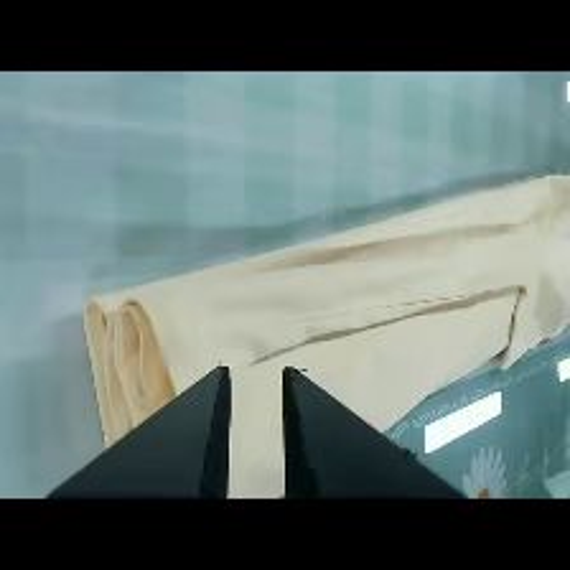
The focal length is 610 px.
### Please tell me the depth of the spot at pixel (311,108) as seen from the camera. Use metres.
0.337

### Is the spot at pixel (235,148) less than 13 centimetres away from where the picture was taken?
No

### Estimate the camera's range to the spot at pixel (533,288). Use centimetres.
58.9

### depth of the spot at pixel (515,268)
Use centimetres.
55.2

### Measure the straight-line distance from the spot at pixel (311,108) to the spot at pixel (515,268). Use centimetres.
30.5

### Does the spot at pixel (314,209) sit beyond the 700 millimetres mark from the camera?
No

